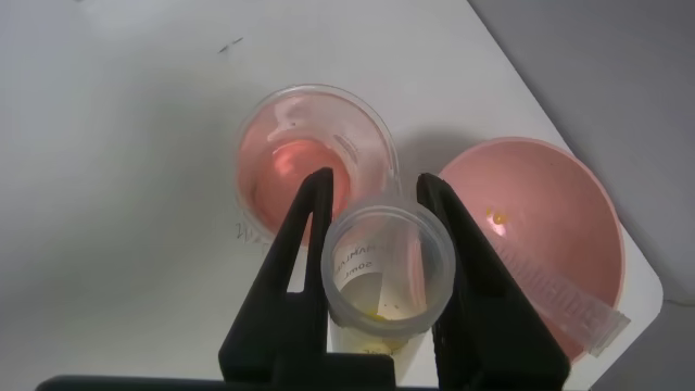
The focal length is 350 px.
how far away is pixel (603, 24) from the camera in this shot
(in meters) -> 0.230m
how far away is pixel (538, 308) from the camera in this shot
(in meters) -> 0.241m
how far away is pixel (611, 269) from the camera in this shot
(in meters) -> 0.234m
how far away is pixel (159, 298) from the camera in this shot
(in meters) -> 0.245m
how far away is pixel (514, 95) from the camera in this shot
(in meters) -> 0.308m
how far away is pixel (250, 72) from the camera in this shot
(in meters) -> 0.267m
